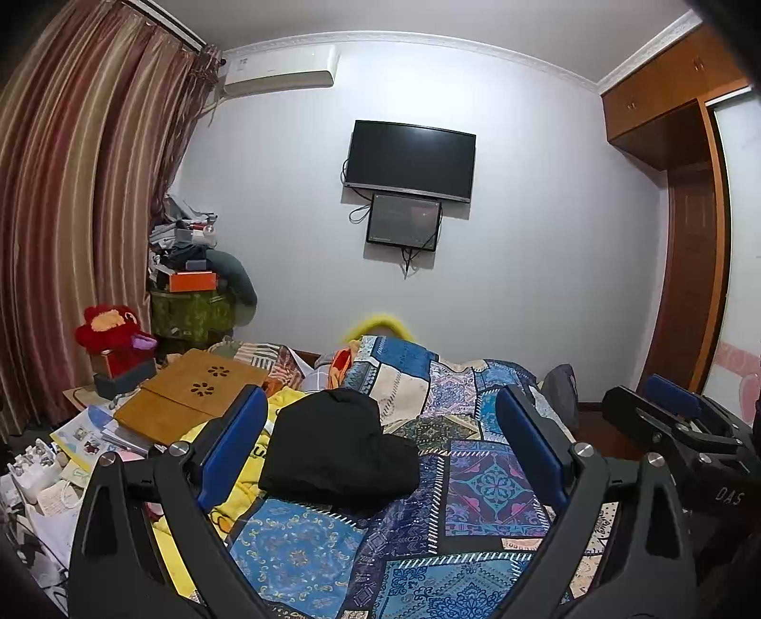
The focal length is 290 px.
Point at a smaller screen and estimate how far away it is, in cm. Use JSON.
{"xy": [403, 221], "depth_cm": 156.8}
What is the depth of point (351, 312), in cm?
176.7
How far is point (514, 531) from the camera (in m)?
0.316
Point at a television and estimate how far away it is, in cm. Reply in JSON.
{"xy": [410, 159], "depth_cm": 150.3}
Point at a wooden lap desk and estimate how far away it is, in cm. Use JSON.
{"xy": [190, 395], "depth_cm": 67.1}
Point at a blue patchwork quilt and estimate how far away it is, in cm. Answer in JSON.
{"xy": [484, 481], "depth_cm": 43.9}
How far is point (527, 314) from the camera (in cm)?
167.6
